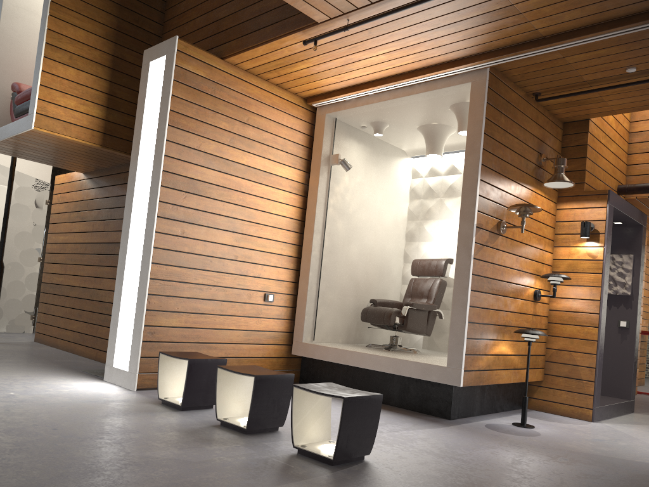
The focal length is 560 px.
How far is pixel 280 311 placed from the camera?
19.3ft

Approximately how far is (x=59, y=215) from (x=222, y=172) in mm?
3341

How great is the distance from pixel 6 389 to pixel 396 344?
3.71 m

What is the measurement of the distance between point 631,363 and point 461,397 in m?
2.77

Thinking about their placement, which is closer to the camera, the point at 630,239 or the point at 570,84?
the point at 570,84

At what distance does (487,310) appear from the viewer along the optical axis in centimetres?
489

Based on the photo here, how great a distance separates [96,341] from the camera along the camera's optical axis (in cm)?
634

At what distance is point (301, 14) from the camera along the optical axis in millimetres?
4541

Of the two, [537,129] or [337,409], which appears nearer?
[337,409]

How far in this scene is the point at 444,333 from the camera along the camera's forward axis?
262 inches

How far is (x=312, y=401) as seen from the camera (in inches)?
135

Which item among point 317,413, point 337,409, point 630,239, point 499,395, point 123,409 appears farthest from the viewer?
point 630,239

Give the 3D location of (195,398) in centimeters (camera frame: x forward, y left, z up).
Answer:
(417, 96, -94)

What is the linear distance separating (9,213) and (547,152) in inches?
252

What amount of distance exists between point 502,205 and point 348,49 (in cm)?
192

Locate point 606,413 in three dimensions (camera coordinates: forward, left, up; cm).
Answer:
(576, -289, -146)

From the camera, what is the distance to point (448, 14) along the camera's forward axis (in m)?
4.08

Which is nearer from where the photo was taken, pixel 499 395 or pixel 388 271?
pixel 499 395

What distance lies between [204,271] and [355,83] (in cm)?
234

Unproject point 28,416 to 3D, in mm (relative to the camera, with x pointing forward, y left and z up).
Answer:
(3523, 1860, -908)

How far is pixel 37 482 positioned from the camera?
2.41 meters

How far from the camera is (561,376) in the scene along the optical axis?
227 inches

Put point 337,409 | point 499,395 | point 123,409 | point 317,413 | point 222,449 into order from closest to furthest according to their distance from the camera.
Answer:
1. point 222,449
2. point 317,413
3. point 123,409
4. point 337,409
5. point 499,395
